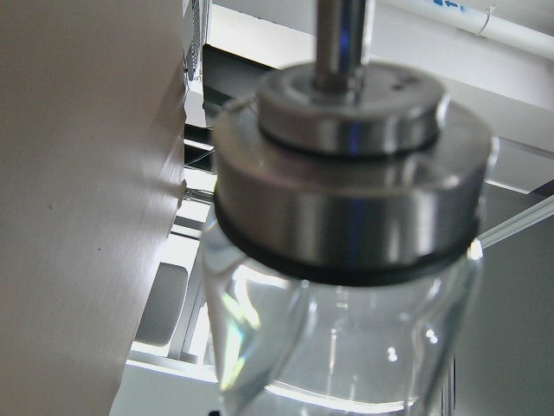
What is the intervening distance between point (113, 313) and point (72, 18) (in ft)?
1.899

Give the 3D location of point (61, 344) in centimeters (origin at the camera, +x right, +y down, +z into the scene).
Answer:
(-28.5, 18.2, 52.7)

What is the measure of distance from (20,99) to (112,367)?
2.505 feet

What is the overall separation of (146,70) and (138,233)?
0.348 metres

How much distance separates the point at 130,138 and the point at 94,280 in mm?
217

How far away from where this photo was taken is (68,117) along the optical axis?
38.2cm

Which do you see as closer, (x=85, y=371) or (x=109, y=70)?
(x=109, y=70)

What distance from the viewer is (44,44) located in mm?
311

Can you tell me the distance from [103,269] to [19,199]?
1.033ft

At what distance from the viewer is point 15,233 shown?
0.342 metres

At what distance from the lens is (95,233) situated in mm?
545

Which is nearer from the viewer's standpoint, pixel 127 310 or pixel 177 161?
pixel 127 310

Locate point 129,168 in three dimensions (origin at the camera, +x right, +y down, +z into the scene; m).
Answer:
(-0.231, -0.059, 0.622)

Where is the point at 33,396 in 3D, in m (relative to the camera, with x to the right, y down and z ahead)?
(-0.290, 0.225, 0.472)

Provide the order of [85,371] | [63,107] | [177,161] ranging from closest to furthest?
[63,107] → [85,371] → [177,161]

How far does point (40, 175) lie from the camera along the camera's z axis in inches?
14.06

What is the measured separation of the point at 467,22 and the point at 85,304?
8.193 feet

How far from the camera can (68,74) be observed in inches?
14.20

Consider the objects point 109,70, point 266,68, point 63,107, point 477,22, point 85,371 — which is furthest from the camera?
point 477,22

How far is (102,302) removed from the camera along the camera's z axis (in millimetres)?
669

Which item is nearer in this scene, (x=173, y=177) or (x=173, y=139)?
(x=173, y=139)

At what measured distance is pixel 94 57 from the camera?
404mm

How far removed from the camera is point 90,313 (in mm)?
619
